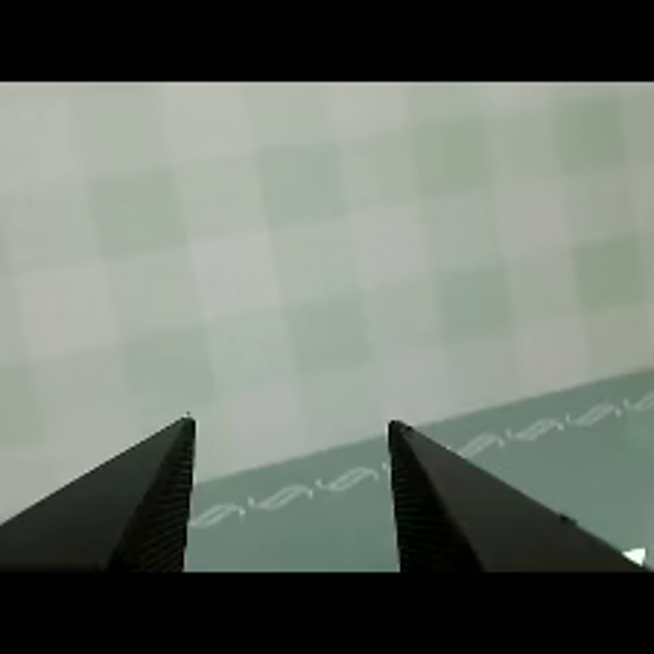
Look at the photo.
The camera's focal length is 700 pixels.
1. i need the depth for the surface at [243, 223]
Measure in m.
0.33 meters or so.
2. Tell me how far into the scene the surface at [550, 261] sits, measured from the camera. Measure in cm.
The surface at [550, 261] sits about 36 centimeters away.
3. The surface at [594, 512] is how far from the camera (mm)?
381 millimeters from the camera.
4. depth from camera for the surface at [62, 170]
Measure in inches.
The depth is 12 inches.
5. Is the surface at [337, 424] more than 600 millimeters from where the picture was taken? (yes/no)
No.
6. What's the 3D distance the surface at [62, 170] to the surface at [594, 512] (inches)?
Around 13 inches.
